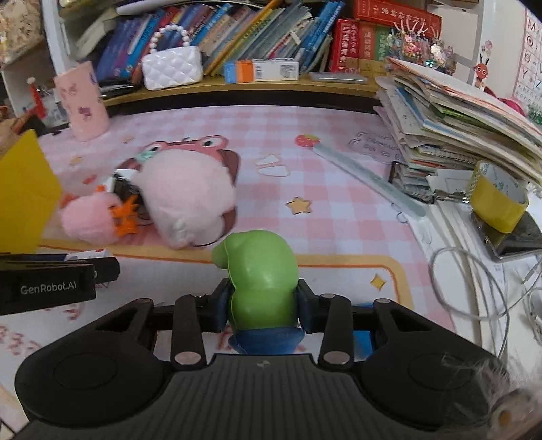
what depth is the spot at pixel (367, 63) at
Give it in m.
about 0.477 metres

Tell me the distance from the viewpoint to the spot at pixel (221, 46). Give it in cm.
about 44.2 centimetres

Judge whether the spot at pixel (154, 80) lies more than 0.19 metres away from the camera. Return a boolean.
true

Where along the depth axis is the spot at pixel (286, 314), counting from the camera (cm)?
about 11.2 centimetres

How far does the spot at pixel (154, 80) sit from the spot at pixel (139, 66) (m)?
about 0.100 metres

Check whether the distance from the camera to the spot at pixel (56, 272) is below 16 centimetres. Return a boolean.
true

